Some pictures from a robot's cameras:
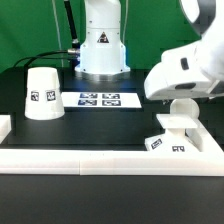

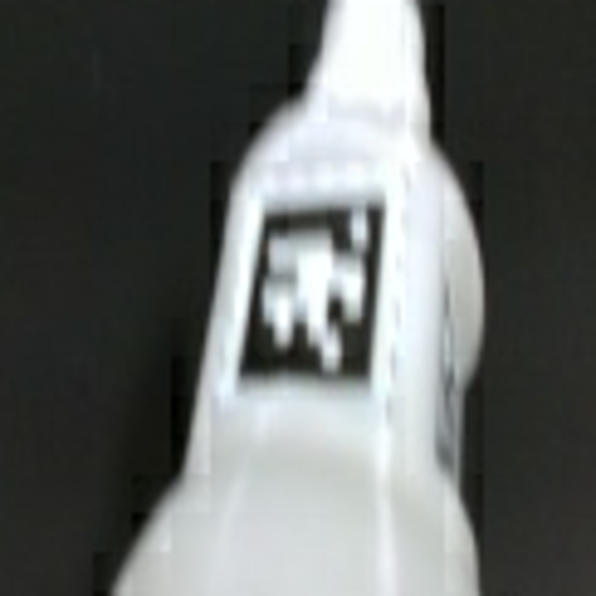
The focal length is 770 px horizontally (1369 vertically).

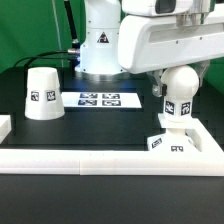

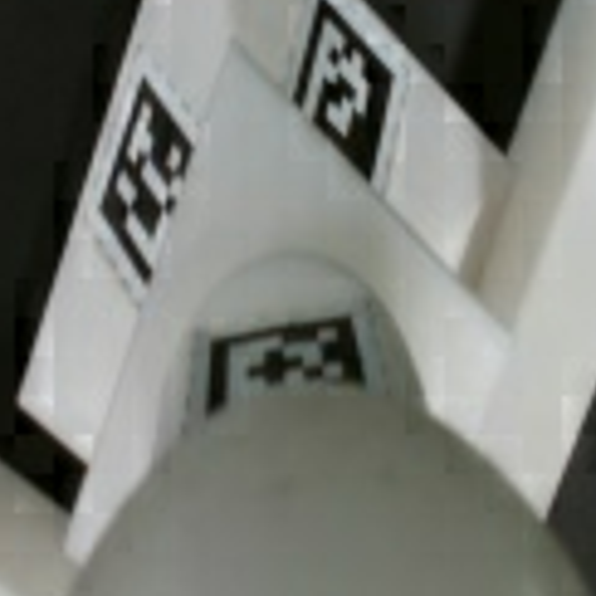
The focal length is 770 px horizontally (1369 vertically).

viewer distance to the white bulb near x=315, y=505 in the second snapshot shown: 4 in.
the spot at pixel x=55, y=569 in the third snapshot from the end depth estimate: 5 in.
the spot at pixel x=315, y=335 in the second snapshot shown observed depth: 4 in.
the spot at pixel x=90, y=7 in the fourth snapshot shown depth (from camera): 7 in.
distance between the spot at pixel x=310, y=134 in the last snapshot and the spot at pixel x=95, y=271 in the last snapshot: 3 in.
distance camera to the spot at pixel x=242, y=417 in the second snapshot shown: 4 in.
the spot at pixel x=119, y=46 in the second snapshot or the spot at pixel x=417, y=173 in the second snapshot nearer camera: The spot at pixel x=417, y=173 in the second snapshot.
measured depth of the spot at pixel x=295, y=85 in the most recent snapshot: 6 in.
